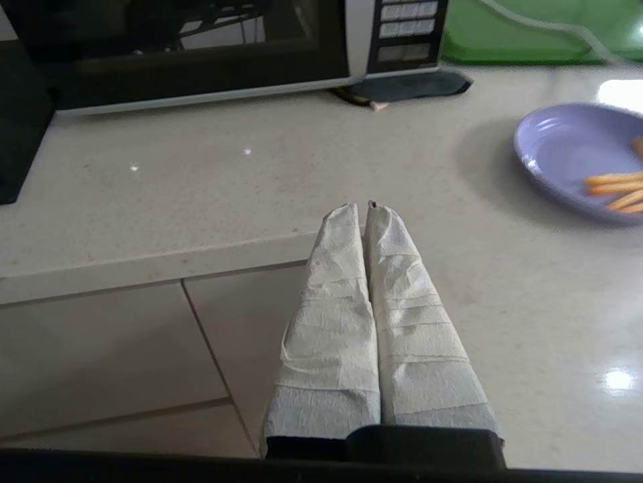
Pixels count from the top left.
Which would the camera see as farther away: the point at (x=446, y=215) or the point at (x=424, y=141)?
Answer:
the point at (x=424, y=141)
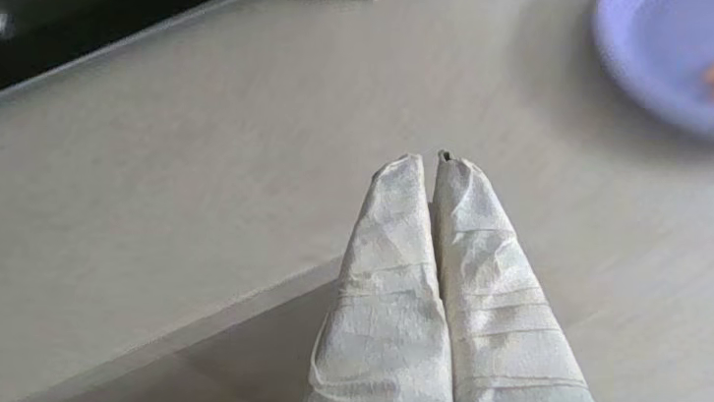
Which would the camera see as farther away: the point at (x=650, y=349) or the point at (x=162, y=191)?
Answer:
the point at (x=162, y=191)
